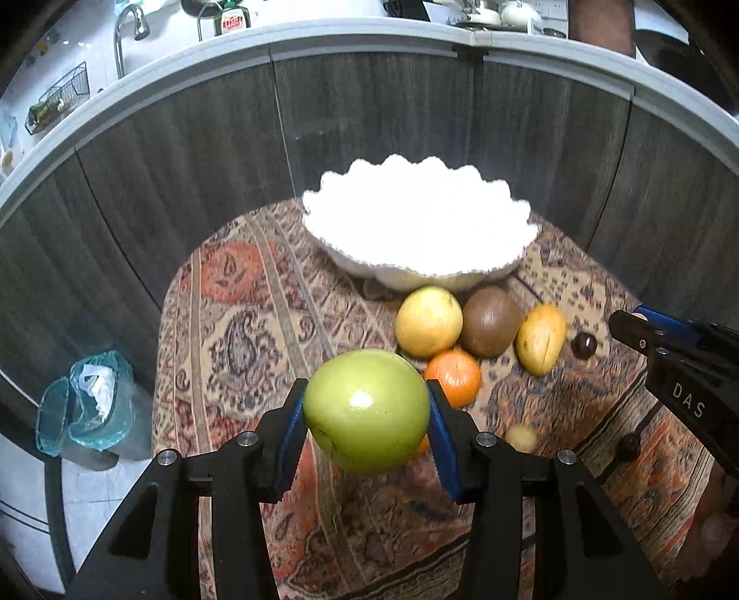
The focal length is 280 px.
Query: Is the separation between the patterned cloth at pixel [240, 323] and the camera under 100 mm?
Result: No.
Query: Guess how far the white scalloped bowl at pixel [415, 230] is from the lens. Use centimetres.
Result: Approximately 37 cm.
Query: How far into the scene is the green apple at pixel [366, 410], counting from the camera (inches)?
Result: The depth is 3 in.
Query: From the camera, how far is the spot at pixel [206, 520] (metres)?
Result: Roughly 0.15 m from the viewpoint.
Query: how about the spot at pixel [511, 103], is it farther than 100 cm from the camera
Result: No.
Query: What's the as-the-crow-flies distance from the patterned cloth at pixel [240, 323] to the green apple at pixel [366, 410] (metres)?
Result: Close to 0.24 m.
